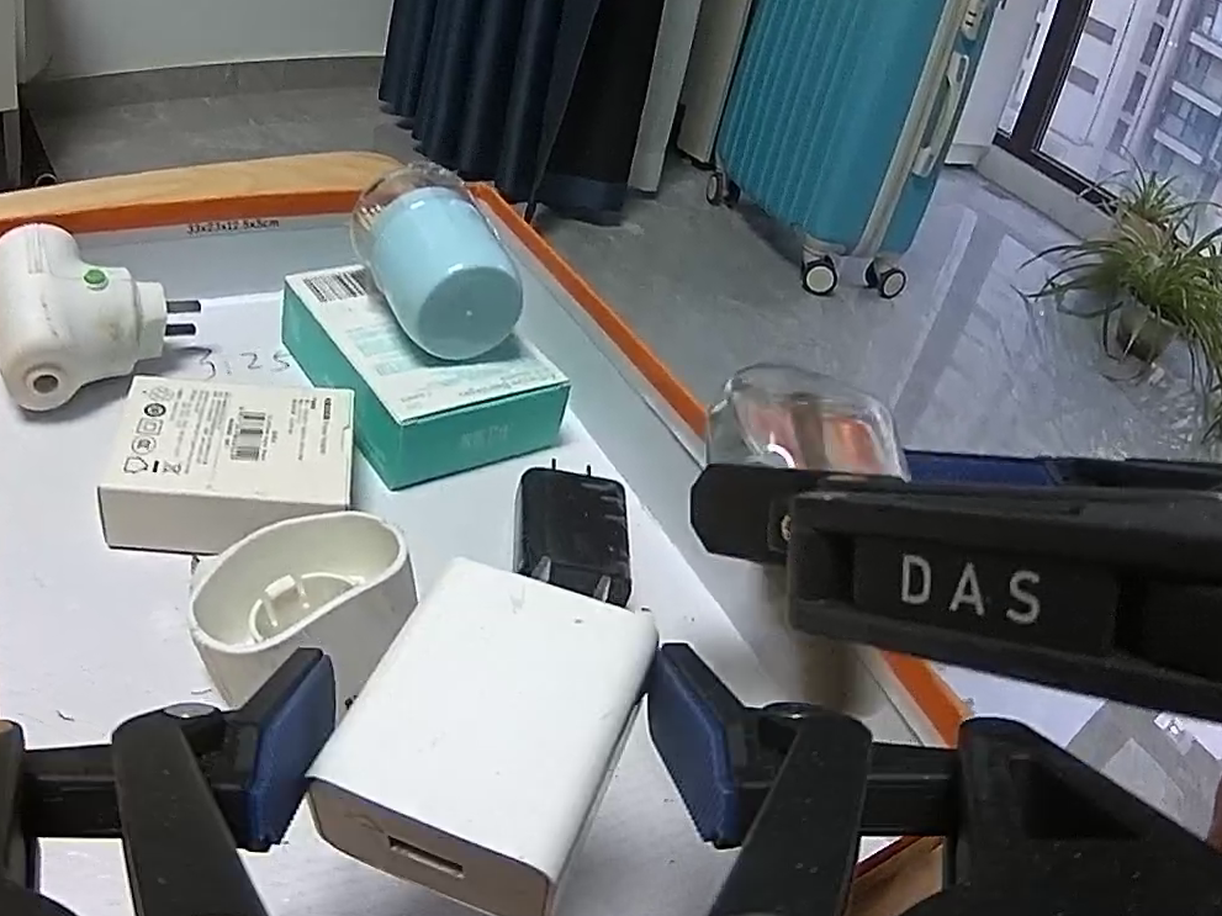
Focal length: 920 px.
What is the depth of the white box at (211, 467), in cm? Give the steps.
True size ≈ 7.3 cm
Edges: (108, 461), (351, 477)
Size in pixels = sqrt((351 - 108)^2 + (477 - 461)^2) = 244 px
Depth = focal length * true size / size in pixels = 920 * 7.3 / 244 = 27.5 cm
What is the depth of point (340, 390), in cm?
29.9
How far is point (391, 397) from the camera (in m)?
0.295
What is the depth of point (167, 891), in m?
0.066
